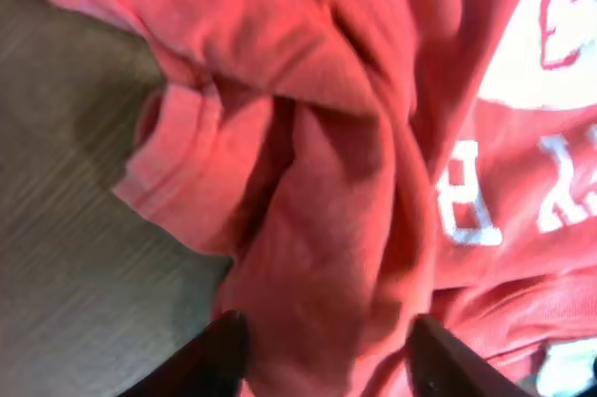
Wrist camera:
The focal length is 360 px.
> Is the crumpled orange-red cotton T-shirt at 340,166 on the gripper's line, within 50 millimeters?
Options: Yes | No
Yes
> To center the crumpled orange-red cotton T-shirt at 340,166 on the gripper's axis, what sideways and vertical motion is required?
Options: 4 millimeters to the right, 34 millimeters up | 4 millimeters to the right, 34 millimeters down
4 millimeters to the right, 34 millimeters up
